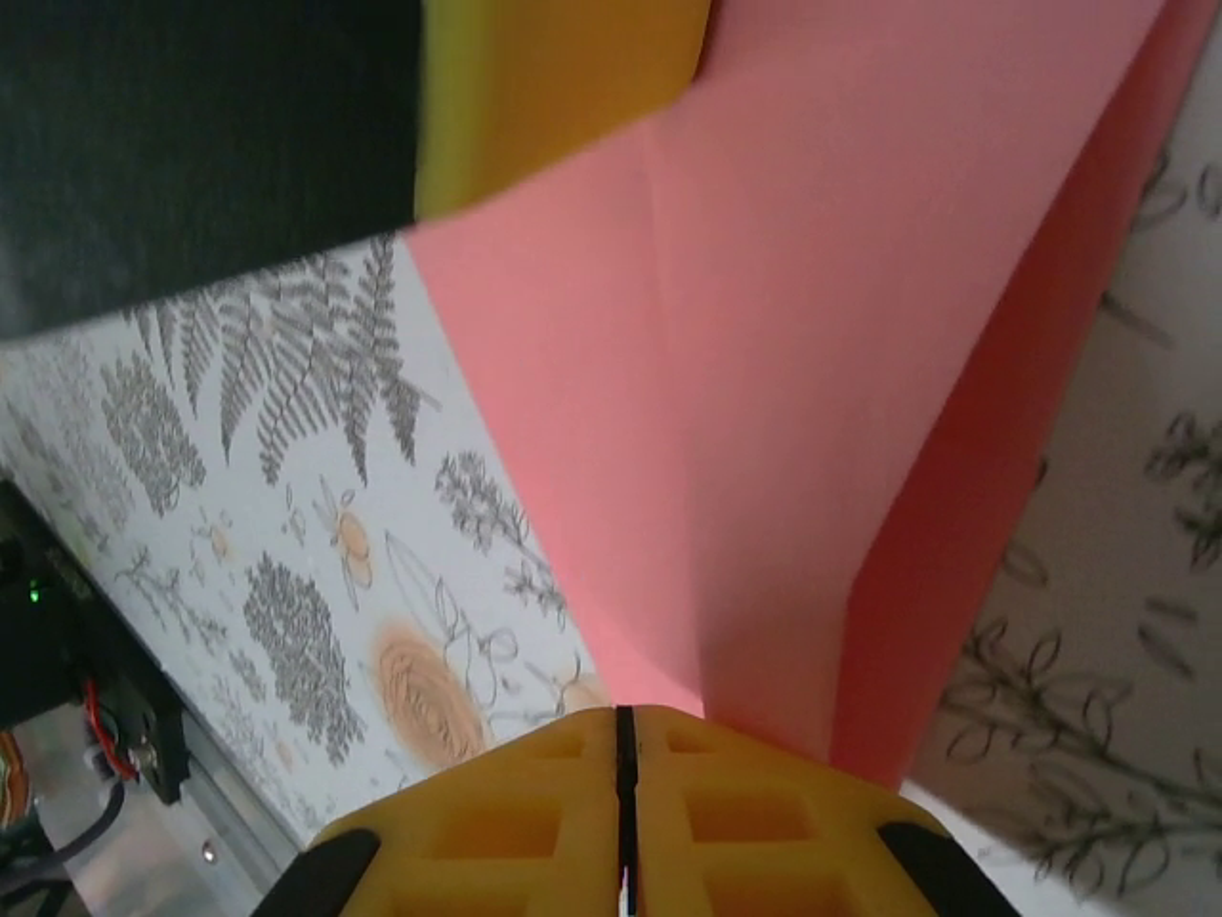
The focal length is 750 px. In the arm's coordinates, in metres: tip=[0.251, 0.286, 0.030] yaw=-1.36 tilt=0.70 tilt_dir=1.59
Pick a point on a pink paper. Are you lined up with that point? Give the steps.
Pink paper: pixel (715, 323)
Where the gripper would land, going straight down: (701, 679)
Error right in the picture: about 0.000 m
Error up in the picture: about 0.050 m
Picture right, in the arm's axes = (cos(yaw), sin(yaw)) = (cos(-1.36), sin(-1.36)) = (0.209, -0.978)
Picture up, in the arm's axes = (-sin(yaw), cos(yaw)) = (0.978, 0.209)
Move = error right * picture right + error up * picture up = 0.000 * (0.209, -0.978) + 0.050 * (0.978, 0.209) = (0.049, 0.010) m
Target = tip + move = (0.251, 0.286) + (0.049, 0.010) = (0.300, 0.296) m
Distance to move = sqrt(0.049^2 + 0.010^2) = 0.050 m
Lined up (within 0.02 m)? 0.050 >= 0.02, so no
